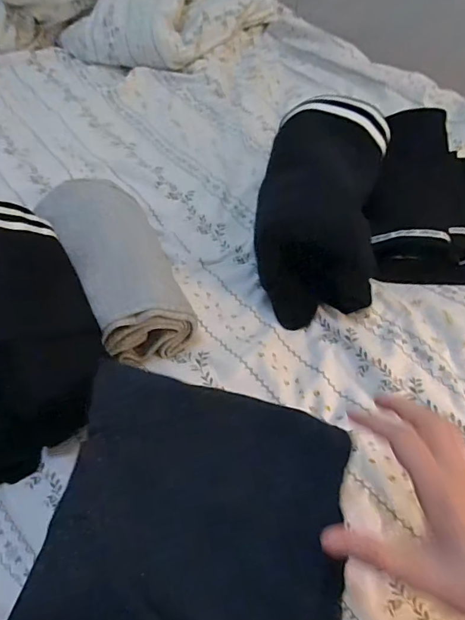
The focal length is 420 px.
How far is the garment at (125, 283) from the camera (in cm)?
51.6
